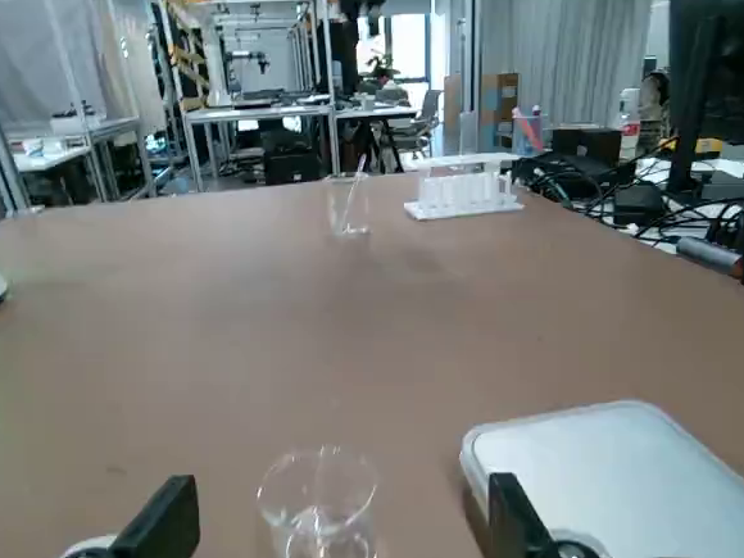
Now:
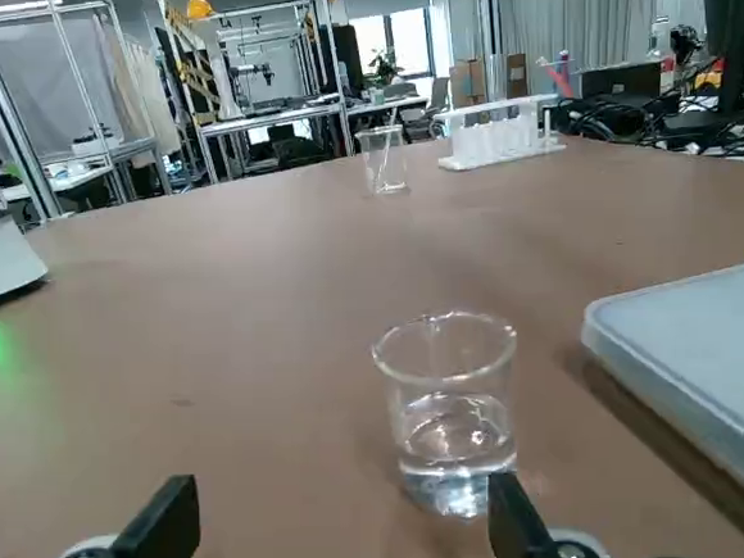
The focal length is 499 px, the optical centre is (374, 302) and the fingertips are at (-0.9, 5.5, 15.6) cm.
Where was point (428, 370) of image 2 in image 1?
[310, 501]
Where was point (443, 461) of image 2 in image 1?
out of view
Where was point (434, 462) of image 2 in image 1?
out of view
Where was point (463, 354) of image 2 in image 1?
[337, 497]
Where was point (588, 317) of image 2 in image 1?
[466, 445]
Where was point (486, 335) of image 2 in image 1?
[355, 482]
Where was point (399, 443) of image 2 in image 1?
[281, 556]
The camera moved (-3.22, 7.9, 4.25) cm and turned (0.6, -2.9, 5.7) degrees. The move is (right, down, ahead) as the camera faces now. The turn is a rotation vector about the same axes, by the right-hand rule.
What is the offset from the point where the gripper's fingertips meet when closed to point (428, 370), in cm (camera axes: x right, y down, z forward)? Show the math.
In image 1: (310, 501)
Lens distortion: small
Without the rotation = (310, 501) rotated by (-0.6, 2.9, -5.7) degrees = (356, 510)
Parallax in y = 510 - 370 = 140 px
Pixels from centre = 510 - 302 = 208 px
Depth = (focal length × move down - pixels from centre × move ahead) / parallax = (499 × 7.9 - 208 × 4.25) / 140 = (3942.1 - 884) / 140 = 3058.1 / 140 = 21.8 cm
Right of the camera = (x - centre x) × depth / focal length = (428 - 374) × 21.8 / 499 = 2.4 cm
Down from the camera = (y - centre y) × depth / focal length = (370 - 302) × 21.8 / 499 = 3.0 cm
From the fingertips = (right, down, depth) - fingertips = (2.4, 3.0, 21.8) - (-0.9, 5.5, 15.6) = (3.3, -2.5, 6.2) cm
Is that point where the fingertips would close? no
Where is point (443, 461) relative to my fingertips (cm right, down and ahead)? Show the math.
In image 1: out of view, so can't triangulate
Estimated depth ≈ 20.0 cm
Right of the camera = (x - centre x) × depth / focal length = (443 - 374) × 20.0 / 499 = 2.8 cm
Down from the camera = (y - centre y) × depth / focal length = (461 - 302) × 20.0 / 499 = 6.4 cm
From the fingertips = (right, down, depth) - fingertips = (2.8, 6.4, 20.0) - (-0.9, 5.5, 15.6) = (3.7, 0.9, 4.4) cm
Is that point where the fingertips would close? no
